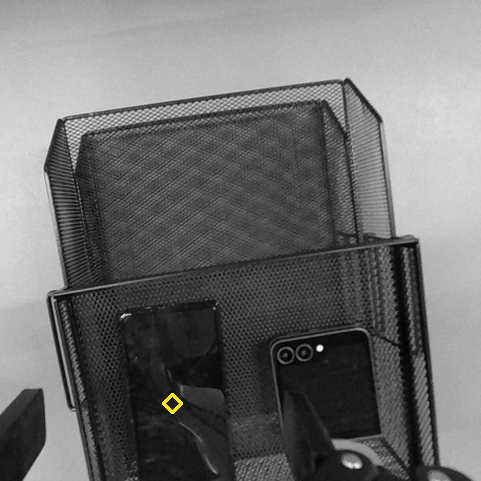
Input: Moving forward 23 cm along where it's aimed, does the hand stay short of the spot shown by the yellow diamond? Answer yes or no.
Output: No.
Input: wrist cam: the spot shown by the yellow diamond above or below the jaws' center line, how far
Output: 6.4 cm down.
